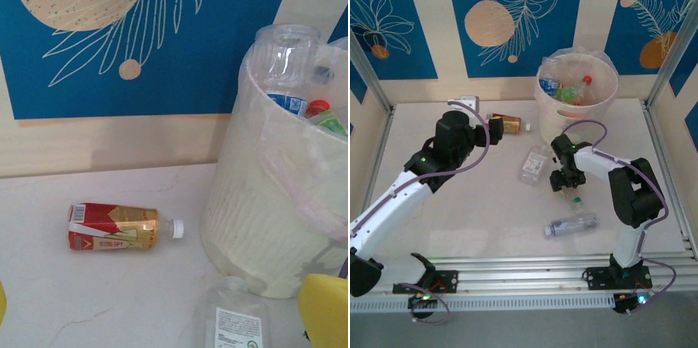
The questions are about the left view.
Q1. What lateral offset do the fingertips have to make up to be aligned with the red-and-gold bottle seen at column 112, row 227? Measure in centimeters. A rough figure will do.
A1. 5 centimeters left to line up with the red-and-gold bottle seen at column 112, row 227.

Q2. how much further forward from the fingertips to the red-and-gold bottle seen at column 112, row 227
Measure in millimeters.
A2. 299 millimeters ahead.

